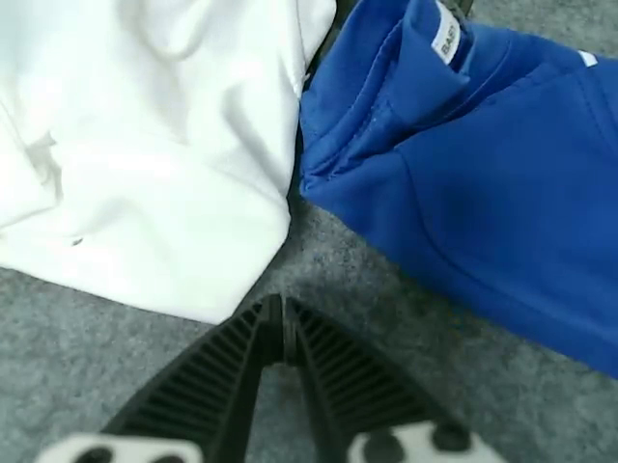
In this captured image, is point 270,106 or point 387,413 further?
point 270,106

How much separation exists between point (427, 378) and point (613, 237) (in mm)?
81

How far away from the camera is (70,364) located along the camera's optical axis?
14.3cm

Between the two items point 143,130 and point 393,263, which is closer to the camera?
point 143,130

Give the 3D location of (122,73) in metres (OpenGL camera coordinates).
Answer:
(-0.054, 0.046, -0.128)

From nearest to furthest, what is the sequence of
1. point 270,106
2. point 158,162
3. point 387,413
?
point 387,413 → point 158,162 → point 270,106

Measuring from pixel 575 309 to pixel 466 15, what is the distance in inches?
5.22

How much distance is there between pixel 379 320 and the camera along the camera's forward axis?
156 millimetres

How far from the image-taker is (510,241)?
150mm

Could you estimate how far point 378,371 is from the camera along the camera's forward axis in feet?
0.311

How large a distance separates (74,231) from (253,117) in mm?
67

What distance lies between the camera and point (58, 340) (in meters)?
0.145

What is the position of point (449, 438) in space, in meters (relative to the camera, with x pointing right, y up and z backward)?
(0.024, -0.035, -0.074)

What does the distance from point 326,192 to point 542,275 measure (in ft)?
0.267

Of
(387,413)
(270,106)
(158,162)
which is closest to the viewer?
(387,413)

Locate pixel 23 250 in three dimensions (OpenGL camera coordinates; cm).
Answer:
(-9.0, -0.6, -13.9)

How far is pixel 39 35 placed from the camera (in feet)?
0.472

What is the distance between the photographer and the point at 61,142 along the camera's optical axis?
0.466 ft

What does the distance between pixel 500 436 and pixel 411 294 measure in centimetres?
5.5

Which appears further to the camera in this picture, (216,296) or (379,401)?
(216,296)

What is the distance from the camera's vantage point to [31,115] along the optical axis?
0.461 feet

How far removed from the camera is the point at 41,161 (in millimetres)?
141

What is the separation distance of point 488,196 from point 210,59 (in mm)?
104
